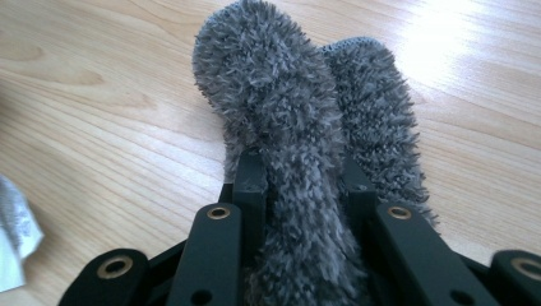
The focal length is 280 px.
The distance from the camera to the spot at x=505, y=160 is 12.3 cm.
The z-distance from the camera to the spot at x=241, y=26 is 9.2 cm.
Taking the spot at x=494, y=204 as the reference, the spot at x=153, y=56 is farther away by 4.9 cm.
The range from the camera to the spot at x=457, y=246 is 10.8 cm.
